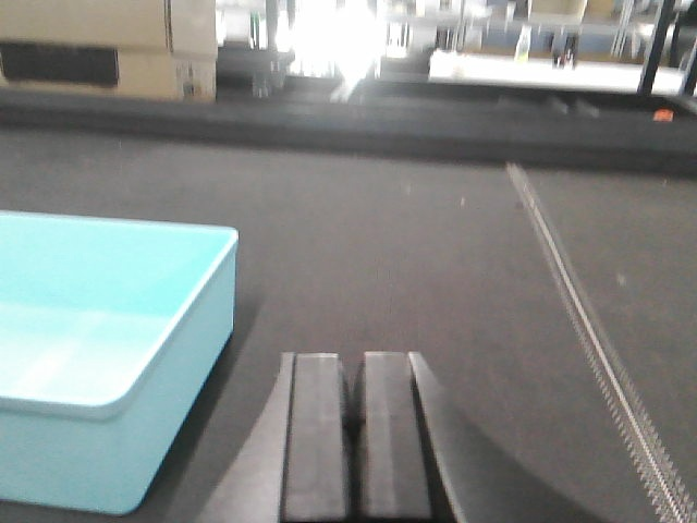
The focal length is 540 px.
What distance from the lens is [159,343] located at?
0.354m

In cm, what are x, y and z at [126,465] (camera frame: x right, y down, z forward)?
(-13.7, 13.6, 33.2)

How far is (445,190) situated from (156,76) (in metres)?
0.600

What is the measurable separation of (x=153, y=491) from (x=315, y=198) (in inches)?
21.10

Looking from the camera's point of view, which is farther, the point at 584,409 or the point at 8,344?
the point at 8,344

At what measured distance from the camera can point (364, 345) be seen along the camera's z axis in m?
0.514

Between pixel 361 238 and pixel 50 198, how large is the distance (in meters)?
0.462

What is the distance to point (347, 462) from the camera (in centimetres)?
8.3

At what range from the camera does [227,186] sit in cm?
86.0

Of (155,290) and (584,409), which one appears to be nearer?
(584,409)

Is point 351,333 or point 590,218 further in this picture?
point 590,218

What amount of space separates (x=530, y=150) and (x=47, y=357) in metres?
0.845

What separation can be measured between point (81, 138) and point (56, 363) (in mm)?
680

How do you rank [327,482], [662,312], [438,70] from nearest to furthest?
[327,482], [662,312], [438,70]

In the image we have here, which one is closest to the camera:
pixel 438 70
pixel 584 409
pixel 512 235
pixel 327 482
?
pixel 327 482

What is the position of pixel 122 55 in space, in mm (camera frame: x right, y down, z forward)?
(-432, -361, 1027)

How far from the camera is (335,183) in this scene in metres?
0.895

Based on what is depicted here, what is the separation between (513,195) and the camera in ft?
2.881

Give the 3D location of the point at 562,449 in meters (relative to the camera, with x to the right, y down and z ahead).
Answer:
(0.163, 0.157, 0.415)

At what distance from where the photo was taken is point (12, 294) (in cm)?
55.9

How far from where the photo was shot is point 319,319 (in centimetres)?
54.8

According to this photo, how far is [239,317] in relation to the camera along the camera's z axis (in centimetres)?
55.0
